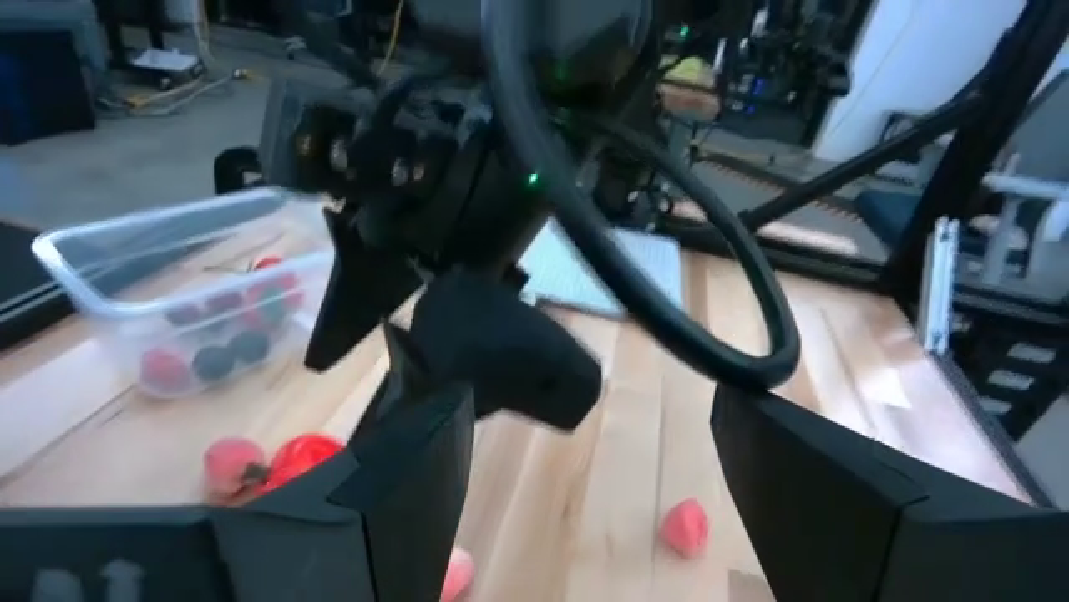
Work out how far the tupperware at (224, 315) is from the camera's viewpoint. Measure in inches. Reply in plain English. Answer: The camera sees the tupperware at (224, 315) at a depth of 13.2 inches.
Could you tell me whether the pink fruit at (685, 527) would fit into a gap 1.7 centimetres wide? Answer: Nope.
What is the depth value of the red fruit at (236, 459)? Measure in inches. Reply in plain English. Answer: Seen from the camera, the red fruit at (236, 459) lies at a depth of 11.6 inches.
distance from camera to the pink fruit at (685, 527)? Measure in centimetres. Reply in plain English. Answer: The depth of the pink fruit at (685, 527) is 31.3 centimetres.
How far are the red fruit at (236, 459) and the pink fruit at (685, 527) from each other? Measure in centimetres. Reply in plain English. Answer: Measured point to point, the red fruit at (236, 459) and the pink fruit at (685, 527) are 25.6 centimetres apart.
